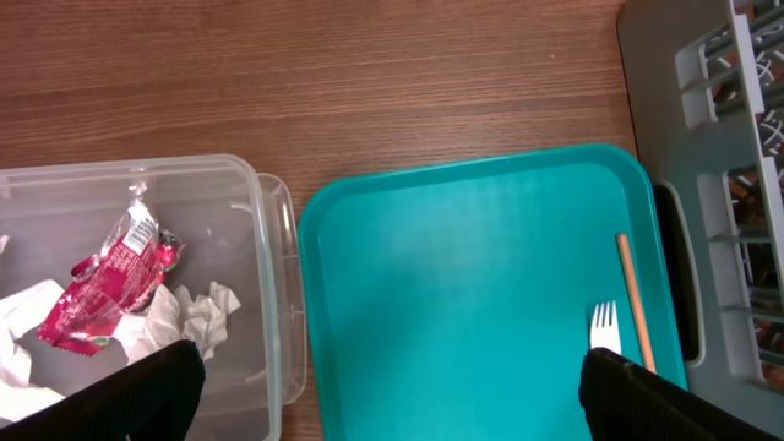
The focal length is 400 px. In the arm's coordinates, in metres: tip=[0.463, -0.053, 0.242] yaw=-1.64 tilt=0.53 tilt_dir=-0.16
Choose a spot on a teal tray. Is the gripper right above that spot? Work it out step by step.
Teal tray: at (461, 261)
Going straight down, the gripper lands at: (375, 282)
Offset right in the image ≈ 0.073 m
Offset up in the image ≈ 0.018 m
Image right, in the arm's axes = (cos(yaw), sin(yaw)) = (cos(-1.64), sin(-1.64)) = (-0.069, -0.998)
Image up, in the arm's axes = (-sin(yaw), cos(yaw)) = (0.998, -0.069)
Move = offset right · image right + offset up · image up = 0.073 · (-0.069, -0.998) + 0.018 · (0.998, -0.069) = (0.013, -0.074) m
Goal = tip + move = (0.463, -0.053) + (0.013, -0.074) = (0.476, -0.127) m
Distance to move = √(0.013² + (-0.074)²) = 0.075 m
Lined up (within 0.02 m)? 0.075 ≥ 0.02, so no
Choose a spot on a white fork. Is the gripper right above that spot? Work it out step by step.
White fork: at (605, 331)
Going straight down, the gripper lands at: (375, 282)
Offset right in the image ≈ 0.196 m
Offset up in the image ≈ -0.041 m
Image right, in the arm's axes = (cos(yaw), sin(yaw)) = (cos(-1.64), sin(-1.64)) = (-0.069, -0.998)
Image up, in the arm's axes = (-sin(yaw), cos(yaw)) = (0.998, -0.069)
Move = offset right · image right + offset up · image up = 0.196 · (-0.069, -0.998) + (-0.041) · (0.998, -0.069) = (-0.054, -0.193) m
Goal = tip + move = (0.463, -0.053) + (-0.054, -0.193) = (0.409, -0.246) m
Distance to move = √((-0.054)² + (-0.193)²) = 0.200 m
Lined up (within 0.02 m)? 0.200 ≥ 0.02, so no
